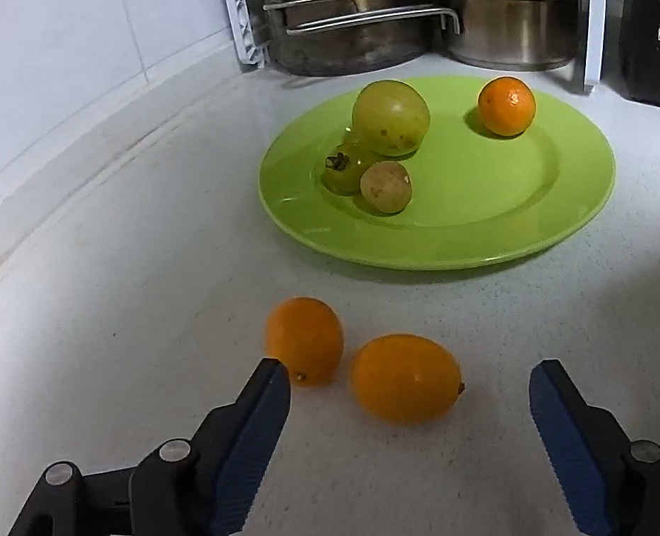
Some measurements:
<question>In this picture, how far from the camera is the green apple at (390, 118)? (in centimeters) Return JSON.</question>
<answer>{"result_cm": 24.6}</answer>
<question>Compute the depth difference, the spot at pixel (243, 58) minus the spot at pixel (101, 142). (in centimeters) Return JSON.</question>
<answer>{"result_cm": 10.3}</answer>
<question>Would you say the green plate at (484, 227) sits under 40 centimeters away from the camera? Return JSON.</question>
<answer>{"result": true}</answer>
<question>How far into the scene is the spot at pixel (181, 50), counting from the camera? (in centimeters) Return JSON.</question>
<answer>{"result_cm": 43.2}</answer>
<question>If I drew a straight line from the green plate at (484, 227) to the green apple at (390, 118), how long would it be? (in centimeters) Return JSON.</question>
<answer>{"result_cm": 9.1}</answer>
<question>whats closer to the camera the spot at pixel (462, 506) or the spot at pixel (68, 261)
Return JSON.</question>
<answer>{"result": "spot at pixel (462, 506)"}</answer>
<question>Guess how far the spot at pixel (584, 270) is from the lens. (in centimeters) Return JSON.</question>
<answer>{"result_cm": 18.1}</answer>
